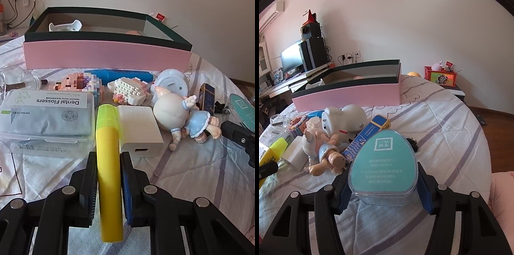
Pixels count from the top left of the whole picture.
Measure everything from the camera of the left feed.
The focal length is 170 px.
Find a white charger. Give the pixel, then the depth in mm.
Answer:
(140, 129), 153 mm

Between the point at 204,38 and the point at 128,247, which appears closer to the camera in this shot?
the point at 128,247

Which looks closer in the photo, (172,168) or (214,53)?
(172,168)

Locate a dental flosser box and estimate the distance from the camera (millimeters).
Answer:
[44,116], 124 millimeters

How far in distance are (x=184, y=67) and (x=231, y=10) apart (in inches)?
75.86

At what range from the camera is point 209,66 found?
14.34 inches

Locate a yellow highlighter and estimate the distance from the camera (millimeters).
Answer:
[108, 152], 98 millimeters

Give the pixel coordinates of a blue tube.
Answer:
(119, 74)

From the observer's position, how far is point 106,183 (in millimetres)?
90

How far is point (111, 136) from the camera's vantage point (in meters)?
0.104

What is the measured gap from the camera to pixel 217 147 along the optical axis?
0.184 metres

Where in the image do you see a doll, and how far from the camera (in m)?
[177,116], 0.163 m

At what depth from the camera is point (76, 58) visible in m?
0.229

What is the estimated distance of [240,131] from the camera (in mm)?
153

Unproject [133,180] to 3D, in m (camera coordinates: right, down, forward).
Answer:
(0.003, 0.027, 0.085)

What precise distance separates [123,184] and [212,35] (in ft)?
6.662

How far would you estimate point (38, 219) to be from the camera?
61mm

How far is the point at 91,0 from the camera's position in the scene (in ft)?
3.422

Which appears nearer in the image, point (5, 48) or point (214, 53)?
point (5, 48)

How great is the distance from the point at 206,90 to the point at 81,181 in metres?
0.201

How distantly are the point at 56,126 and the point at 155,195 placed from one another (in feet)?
0.294

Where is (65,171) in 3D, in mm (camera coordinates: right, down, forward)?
(-49, 36, 128)
